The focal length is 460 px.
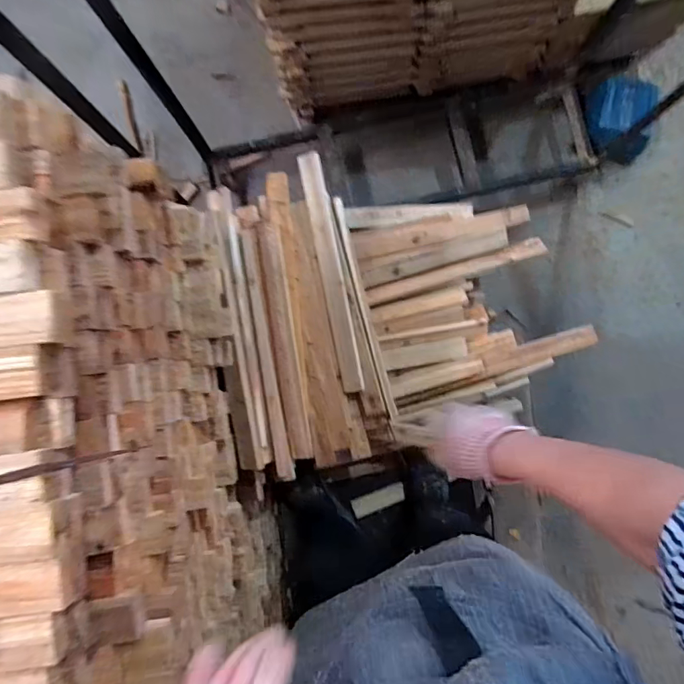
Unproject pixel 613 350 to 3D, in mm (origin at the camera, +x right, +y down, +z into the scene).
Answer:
(1230, 38, 2098)

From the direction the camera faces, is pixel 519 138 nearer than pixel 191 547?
No

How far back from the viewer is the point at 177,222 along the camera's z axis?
2.266 ft

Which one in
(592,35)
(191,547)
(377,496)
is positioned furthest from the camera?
(592,35)

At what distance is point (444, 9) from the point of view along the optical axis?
4.714 feet

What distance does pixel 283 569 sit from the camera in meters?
1.26

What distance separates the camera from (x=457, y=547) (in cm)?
65.2

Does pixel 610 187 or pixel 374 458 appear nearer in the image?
pixel 374 458

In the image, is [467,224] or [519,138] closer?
[467,224]

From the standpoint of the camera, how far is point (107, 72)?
2.06 m

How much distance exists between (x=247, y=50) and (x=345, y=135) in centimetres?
67.9

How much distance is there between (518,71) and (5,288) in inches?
81.59

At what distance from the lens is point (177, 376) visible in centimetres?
67.7

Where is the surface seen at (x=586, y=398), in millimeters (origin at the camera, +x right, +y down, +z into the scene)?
(1144, 265, 2161)

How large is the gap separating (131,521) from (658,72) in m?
2.60

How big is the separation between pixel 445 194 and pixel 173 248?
1460mm

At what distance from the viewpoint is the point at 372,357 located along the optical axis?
1023 mm

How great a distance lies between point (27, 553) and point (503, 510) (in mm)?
1570

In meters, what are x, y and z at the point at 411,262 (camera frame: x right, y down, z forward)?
(0.160, -0.183, 1.063)

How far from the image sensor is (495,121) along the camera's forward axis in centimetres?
206.5

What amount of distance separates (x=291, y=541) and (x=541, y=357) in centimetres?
78.9

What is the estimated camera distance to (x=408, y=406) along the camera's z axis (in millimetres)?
1064

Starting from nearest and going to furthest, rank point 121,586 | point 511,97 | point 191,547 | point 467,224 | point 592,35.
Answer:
point 121,586 → point 191,547 → point 467,224 → point 592,35 → point 511,97
